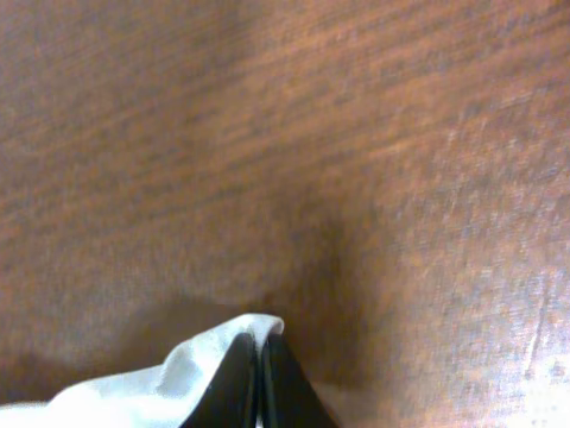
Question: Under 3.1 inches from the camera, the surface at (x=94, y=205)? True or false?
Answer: false

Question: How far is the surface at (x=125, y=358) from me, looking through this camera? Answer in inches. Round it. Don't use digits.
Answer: four inches

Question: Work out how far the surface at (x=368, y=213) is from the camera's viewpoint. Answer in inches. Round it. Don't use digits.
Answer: four inches

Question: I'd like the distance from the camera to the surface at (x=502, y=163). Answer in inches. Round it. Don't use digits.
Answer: four inches

